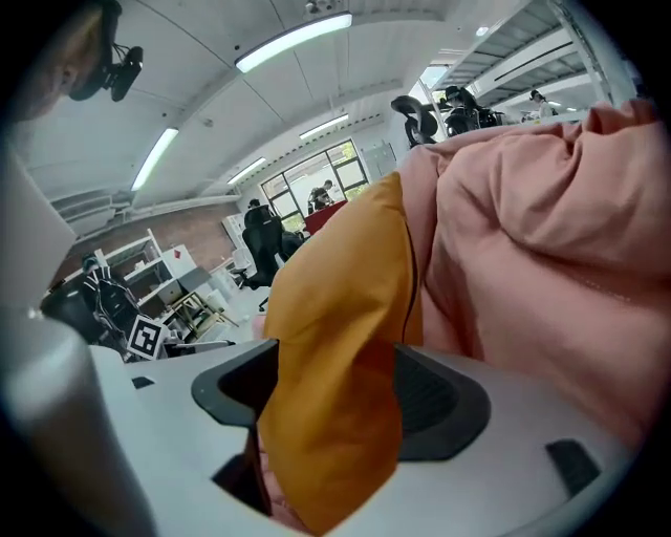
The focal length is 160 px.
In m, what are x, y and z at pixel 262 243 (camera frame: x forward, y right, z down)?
(1.490, -0.735, -0.211)

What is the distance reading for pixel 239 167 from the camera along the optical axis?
336.9 centimetres

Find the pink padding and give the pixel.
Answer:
(535,242)

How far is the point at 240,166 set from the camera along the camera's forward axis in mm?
3345

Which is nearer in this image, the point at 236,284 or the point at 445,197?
the point at 445,197

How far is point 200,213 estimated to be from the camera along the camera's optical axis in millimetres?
3612

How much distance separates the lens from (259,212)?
4.503ft

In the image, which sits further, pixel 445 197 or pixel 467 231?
pixel 445 197

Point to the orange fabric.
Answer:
(341, 357)

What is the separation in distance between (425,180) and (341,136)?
226.50 inches

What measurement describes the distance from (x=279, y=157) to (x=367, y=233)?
231.77 inches

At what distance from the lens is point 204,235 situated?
3.635m

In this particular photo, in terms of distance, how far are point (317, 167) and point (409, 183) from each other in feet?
19.197

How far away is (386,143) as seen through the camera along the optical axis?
13.384 feet

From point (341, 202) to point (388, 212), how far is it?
2.795m

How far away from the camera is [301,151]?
14.957 feet

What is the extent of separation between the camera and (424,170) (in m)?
0.217

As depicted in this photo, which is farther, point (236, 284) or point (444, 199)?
point (236, 284)

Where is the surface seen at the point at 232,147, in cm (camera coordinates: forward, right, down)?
(256.0, -222.1, -251.2)
